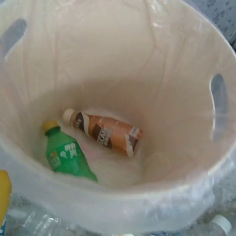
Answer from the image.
Q: Going 400 mm along the direction the fingers point: short of the brown bottle at (106, 131) still? Answer yes or no.
A: No.
Q: From the tips of the fingers, how far is it to the green bottle at (67, 157), in millimetres? A rough figure will do. Number only.
A: 323
Q: left or right of the jaws: the brown bottle at (106, 131)
A: left
